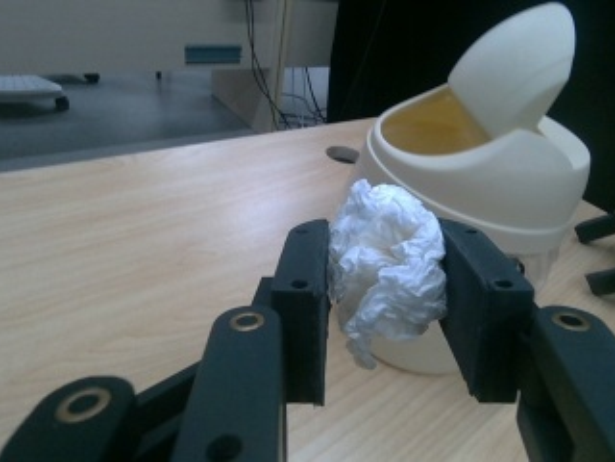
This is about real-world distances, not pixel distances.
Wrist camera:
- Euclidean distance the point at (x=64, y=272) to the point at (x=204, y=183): 0.16 meters
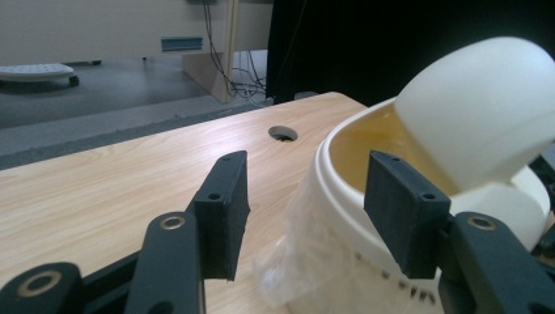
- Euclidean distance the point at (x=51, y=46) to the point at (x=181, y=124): 0.61 meters
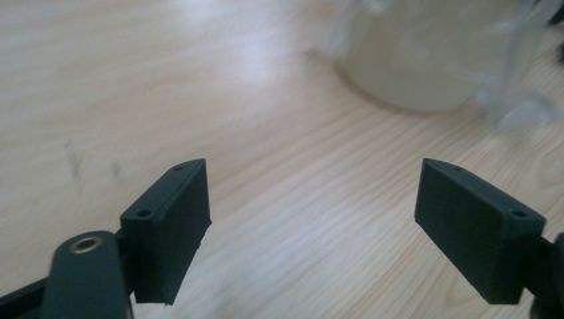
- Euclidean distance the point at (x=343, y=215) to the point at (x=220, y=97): 0.13 meters
